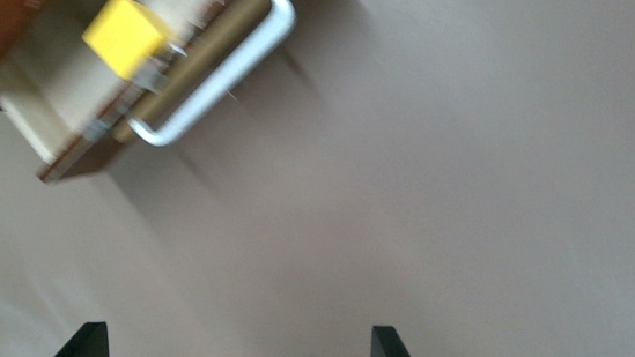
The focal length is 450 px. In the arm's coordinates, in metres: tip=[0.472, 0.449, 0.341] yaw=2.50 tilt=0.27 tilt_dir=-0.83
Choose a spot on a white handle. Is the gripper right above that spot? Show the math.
White handle: pixel (277, 24)
Where the gripper would land: (341, 206)
Gap right in the picture ~ -0.035 m
Gap up in the picture ~ 0.164 m
Picture right, in the arm's axes = (cos(yaw), sin(yaw)) = (cos(2.50), sin(2.50)) = (-0.801, 0.598)
Picture up, in the arm's axes = (-sin(yaw), cos(yaw)) = (-0.598, -0.801)
Move = gap right * picture right + gap up * picture up = -0.035 * (-0.801, 0.598) + 0.164 * (-0.598, -0.801) = (-0.070, -0.152) m
New position = tip + move = (0.472, 0.449) + (-0.070, -0.152) = (0.402, 0.297) m
Length of the move = sqrt((-0.070)**2 + (-0.152)**2) = 0.167 m
Lined up (within 0.02 m)? 0.167 >= 0.02, so no
